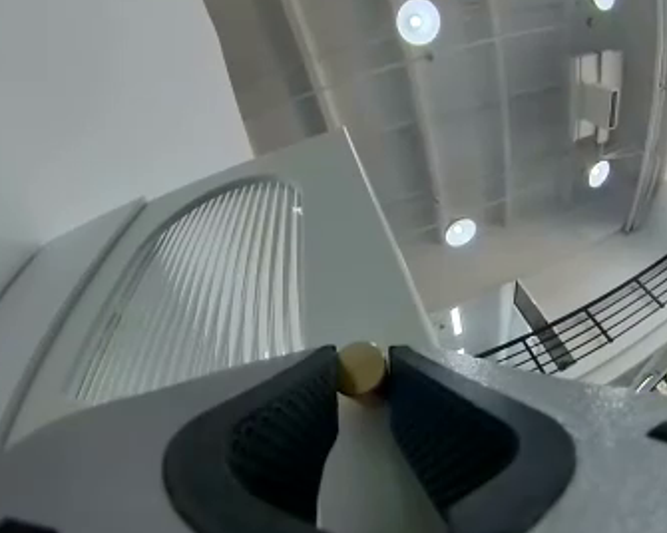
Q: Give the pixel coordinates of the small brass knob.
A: (357, 370)
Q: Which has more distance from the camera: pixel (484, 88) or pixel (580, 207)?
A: Pixel (580, 207)
